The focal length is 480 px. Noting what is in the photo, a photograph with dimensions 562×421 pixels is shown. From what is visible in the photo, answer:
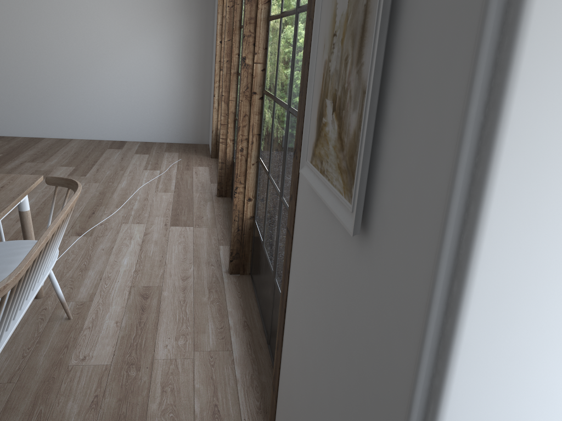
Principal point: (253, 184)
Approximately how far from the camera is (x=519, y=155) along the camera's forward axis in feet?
1.69

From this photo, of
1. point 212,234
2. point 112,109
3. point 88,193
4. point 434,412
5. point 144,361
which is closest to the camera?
point 434,412

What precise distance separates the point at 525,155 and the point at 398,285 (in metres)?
0.27

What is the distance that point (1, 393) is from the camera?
213 cm

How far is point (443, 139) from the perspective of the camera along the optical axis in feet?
1.96

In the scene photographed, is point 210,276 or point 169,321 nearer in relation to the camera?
point 169,321

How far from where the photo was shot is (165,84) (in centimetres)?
733

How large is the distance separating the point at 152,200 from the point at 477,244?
4459 millimetres

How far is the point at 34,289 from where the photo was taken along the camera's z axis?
2.11 meters

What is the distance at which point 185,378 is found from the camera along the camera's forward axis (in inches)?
90.9

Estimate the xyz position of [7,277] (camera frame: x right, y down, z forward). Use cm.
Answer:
(-75, 29, 149)

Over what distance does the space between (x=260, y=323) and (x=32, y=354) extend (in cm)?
121

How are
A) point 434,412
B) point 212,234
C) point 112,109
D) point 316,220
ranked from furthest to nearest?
point 112,109, point 212,234, point 316,220, point 434,412

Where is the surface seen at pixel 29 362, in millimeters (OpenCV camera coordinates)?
(-1078, 861, 2350)

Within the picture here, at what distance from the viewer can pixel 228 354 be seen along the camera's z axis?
2503mm

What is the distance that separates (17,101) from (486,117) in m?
7.68

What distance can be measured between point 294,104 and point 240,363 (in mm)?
1314

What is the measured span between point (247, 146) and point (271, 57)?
0.61m

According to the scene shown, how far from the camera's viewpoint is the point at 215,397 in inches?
86.6

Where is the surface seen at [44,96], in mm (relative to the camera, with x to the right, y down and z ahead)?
(-3083, -1299, 7168)

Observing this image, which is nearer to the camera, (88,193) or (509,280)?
(509,280)

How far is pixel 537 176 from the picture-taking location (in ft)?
1.72

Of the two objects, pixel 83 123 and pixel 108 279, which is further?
pixel 83 123
